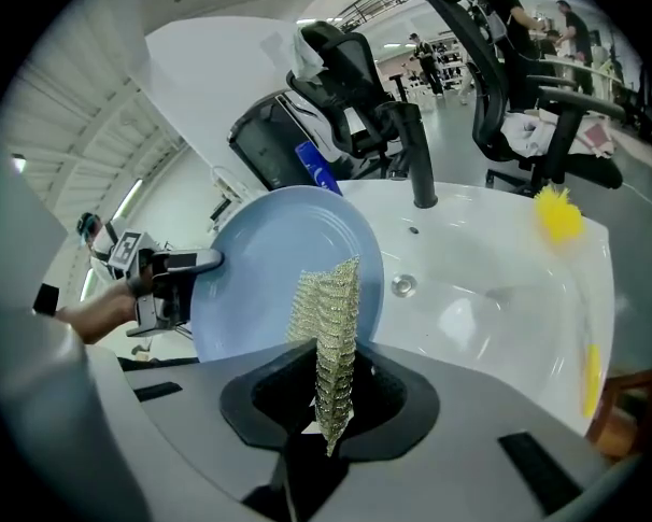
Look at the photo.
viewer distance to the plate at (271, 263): 21.5 centimetres
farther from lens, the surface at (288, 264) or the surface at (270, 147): the surface at (270, 147)
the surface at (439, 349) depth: 23.2 centimetres
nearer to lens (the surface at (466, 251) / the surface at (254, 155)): the surface at (466, 251)
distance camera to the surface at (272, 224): 21.6 centimetres
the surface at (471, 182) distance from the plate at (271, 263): 134.7 centimetres
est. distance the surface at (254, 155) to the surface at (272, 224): 146.4 centimetres
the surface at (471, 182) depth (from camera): 81.6 centimetres
